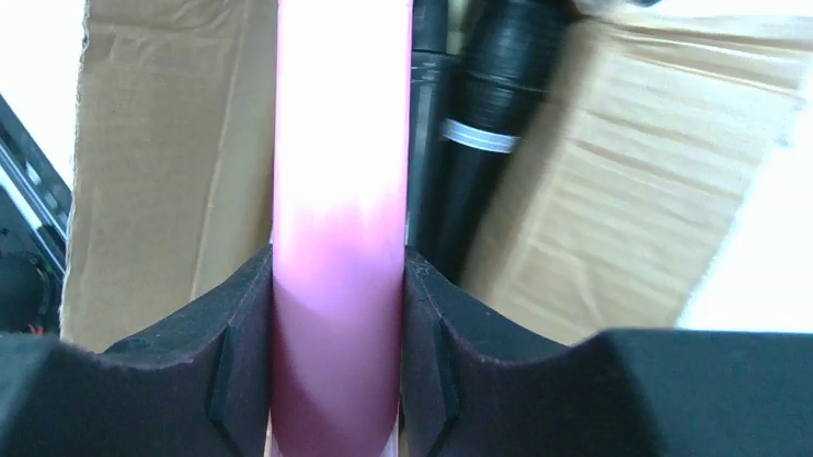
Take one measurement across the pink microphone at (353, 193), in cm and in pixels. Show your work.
Actual size ≈ 3.2 cm
Endpoints: (273, 192), (407, 195)
Apparent size = √((407 − 273)² + (195 − 192)²) = 134 px
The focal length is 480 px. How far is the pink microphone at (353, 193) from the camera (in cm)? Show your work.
Depth = focal length × actual size ÷ apparent size = 480 × 3.2 ÷ 134 = 11.5 cm
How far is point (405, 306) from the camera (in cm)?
11.2
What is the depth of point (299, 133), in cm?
10.8
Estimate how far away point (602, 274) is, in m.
0.17
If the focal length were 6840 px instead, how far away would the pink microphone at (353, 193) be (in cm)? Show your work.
Depth = focal length × actual size ÷ apparent size = 6840 × 3.2 ÷ 134 = 163.3 cm
